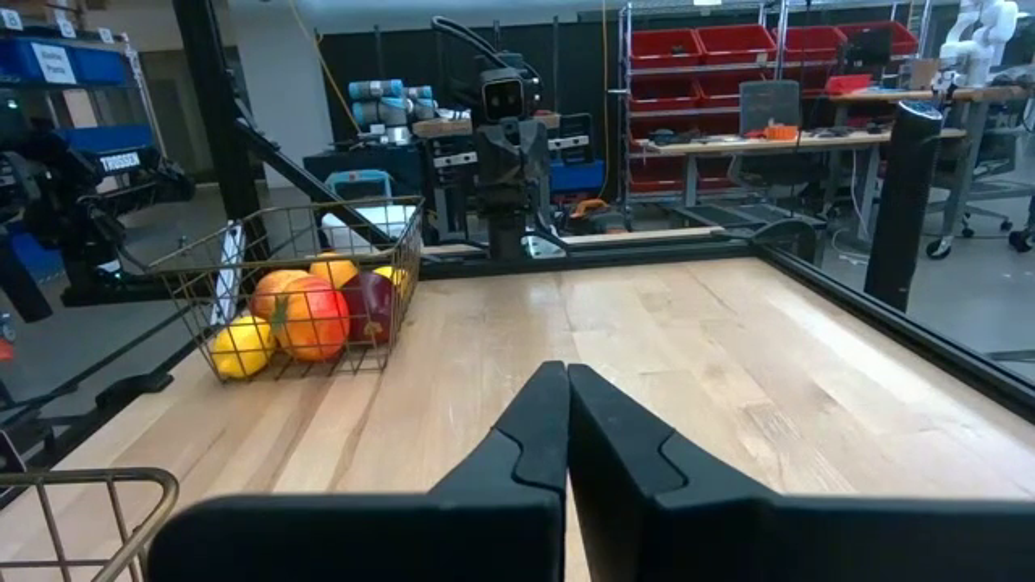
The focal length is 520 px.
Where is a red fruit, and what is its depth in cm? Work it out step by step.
Location: (367, 291)
Edge pixels: (349, 304), (392, 311)
Span in the image = √((392 - 349)² + (311 - 304)²) = 44 px
True span ≈ 4.3 cm
Depth = focal length × true span / span in the image = 520 × 4.3 / 44 = 50.8 cm
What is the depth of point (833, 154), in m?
3.47
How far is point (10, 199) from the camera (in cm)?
62.8
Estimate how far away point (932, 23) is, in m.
3.84
